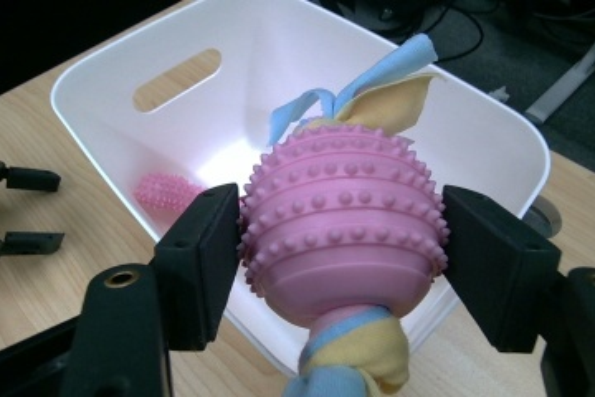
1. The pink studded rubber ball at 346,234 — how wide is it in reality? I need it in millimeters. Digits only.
48
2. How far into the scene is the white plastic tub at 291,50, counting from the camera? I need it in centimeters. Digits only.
30.6
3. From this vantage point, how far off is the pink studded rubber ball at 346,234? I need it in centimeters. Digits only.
7.6
